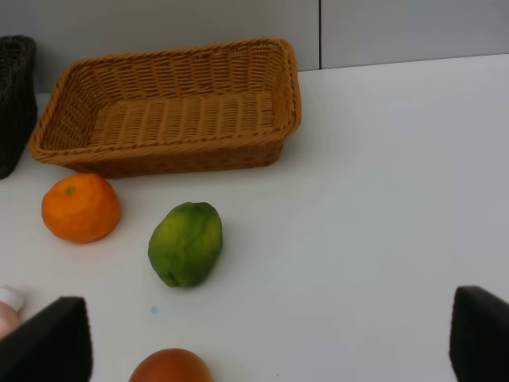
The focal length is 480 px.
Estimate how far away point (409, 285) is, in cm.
43.1
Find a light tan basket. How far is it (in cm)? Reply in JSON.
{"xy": [171, 118], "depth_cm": 63.6}
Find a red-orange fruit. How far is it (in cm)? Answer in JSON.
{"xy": [169, 366], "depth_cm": 34.9}
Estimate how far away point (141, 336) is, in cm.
42.3
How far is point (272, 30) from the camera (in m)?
0.647
